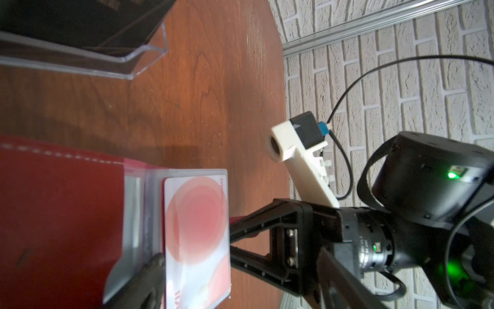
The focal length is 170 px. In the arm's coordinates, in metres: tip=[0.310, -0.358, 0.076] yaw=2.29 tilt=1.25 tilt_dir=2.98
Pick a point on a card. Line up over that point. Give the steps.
Card: at (196, 282)
Spot straight below the gripper: (198, 254)
Offset right in the picture ≈ 0.000 m
Offset up in the picture ≈ -0.014 m
Picture right, in the arm's axes = (cos(yaw), sin(yaw)) = (cos(2.29), sin(2.29)) = (-0.659, 0.752)
Picture up, in the arm's axes = (-sin(yaw), cos(yaw)) = (-0.752, -0.659)
Move = offset right × picture right + offset up × picture up = 0.000 × (-0.659, 0.752) + (-0.014) × (-0.752, -0.659) = (0.011, 0.009) m
Goal = tip + move = (0.310, -0.358) + (0.011, 0.009) = (0.321, -0.349) m
Length of the move = √(0.011² + 0.009²) = 0.014 m
Lined up before the move (within 0.02 m)? 0.014 < 0.02, so yes
